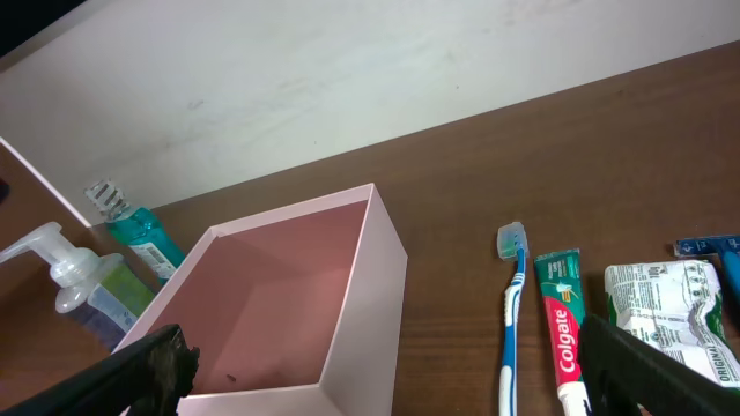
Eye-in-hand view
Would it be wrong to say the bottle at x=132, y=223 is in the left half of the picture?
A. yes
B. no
B.

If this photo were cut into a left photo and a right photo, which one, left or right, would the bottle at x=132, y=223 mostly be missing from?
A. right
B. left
A.

